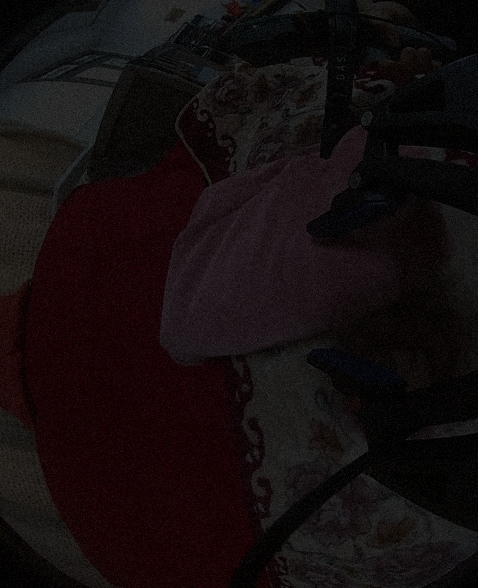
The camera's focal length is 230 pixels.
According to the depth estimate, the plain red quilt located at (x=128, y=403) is 35 cm from the camera.
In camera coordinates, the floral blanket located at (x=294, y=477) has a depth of 21 cm.
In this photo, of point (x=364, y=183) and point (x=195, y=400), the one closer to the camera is point (x=364, y=183).
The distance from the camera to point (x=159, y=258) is 44 cm.
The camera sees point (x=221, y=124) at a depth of 44 cm.
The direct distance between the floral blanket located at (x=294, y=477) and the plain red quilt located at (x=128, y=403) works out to 32 cm.
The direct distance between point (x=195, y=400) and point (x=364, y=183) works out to 40 cm.
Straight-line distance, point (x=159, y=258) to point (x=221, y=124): 37 cm.
